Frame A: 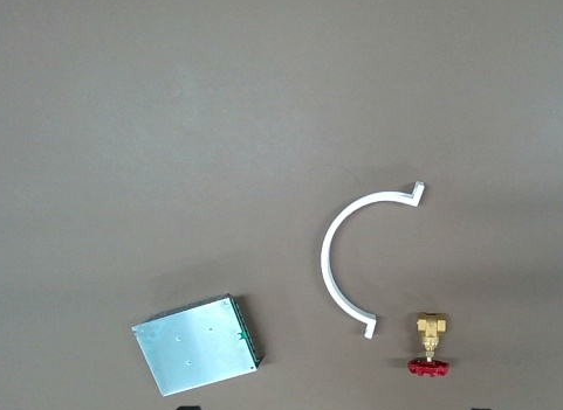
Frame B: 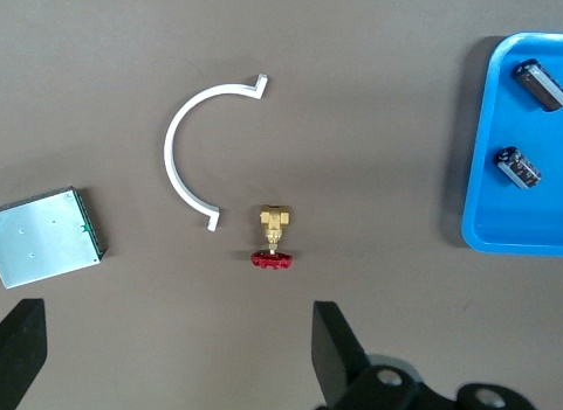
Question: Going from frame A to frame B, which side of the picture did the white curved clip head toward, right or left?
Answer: left

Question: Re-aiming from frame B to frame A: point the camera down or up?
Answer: up

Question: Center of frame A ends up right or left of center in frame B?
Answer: left

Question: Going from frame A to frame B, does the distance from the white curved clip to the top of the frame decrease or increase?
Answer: decrease

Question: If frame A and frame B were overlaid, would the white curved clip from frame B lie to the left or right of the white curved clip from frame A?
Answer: left

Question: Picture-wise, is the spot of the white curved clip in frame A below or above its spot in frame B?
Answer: below

